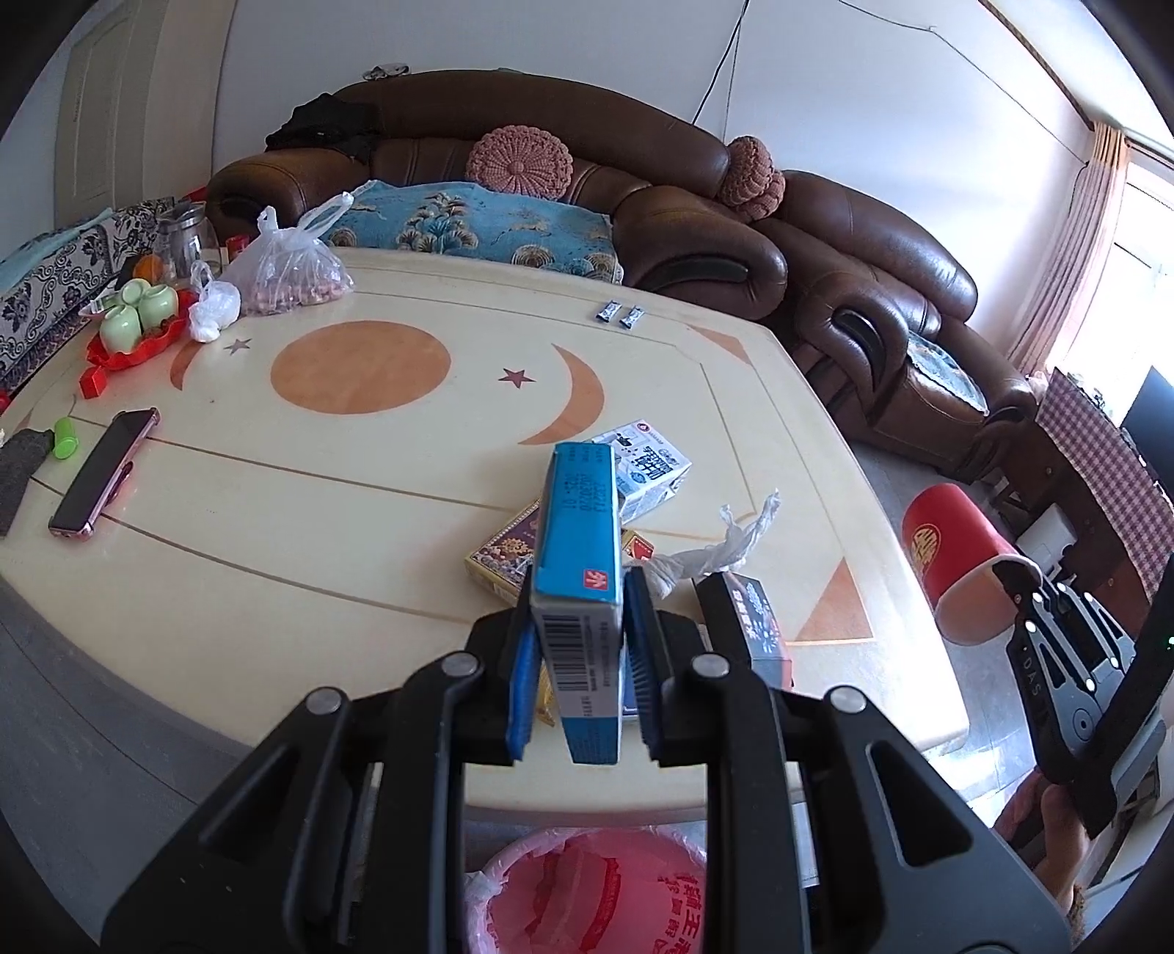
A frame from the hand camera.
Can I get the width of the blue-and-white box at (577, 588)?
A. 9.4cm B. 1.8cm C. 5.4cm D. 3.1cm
B. 1.8cm
